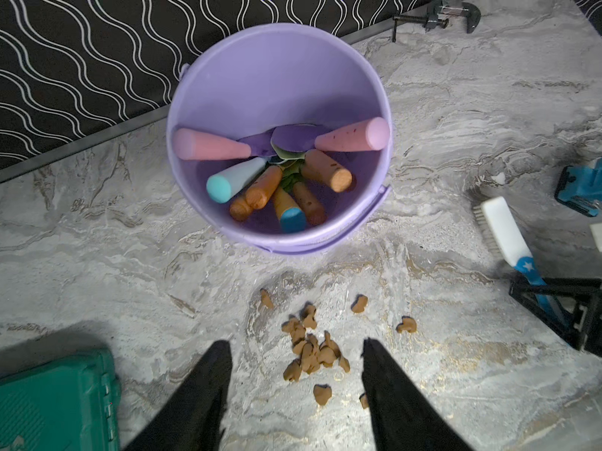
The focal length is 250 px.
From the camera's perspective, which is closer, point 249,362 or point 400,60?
point 249,362

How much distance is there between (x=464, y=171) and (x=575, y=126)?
0.670 feet

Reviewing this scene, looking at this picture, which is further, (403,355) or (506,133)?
(506,133)

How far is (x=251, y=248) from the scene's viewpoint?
39.0cm

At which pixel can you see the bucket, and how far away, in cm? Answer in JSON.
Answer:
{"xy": [275, 78], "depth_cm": 29.1}

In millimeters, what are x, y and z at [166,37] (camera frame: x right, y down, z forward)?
(-196, -256, 354)

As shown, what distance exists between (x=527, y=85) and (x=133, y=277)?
71.1 cm

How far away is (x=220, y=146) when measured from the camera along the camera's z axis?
0.250 metres

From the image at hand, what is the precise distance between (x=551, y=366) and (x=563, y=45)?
502mm

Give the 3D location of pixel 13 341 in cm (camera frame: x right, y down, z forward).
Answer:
(-42.0, 15.8, 37.3)

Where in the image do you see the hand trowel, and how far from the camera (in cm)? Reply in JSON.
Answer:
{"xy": [354, 136], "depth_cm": 22.3}

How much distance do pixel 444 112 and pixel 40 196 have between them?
682mm

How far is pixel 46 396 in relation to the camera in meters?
0.311

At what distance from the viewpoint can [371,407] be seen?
3.76 inches

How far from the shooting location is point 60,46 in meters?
0.311

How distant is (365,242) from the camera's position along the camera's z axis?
1.266 ft

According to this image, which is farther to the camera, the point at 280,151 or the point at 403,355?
the point at 403,355

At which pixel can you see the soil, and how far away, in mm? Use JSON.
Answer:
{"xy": [310, 351], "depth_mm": 353}

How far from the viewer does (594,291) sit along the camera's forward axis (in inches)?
10.89

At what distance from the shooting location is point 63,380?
313mm
